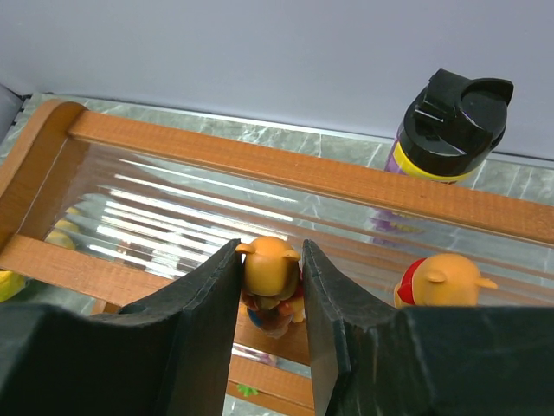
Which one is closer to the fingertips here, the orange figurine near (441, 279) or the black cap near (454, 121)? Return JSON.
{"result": "orange figurine"}
